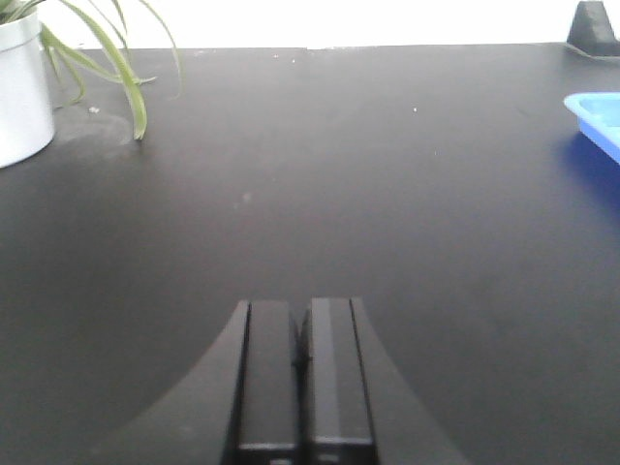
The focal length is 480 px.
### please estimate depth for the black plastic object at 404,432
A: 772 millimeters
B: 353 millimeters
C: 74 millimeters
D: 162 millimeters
C

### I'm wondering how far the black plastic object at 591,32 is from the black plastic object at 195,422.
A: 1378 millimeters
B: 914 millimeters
B

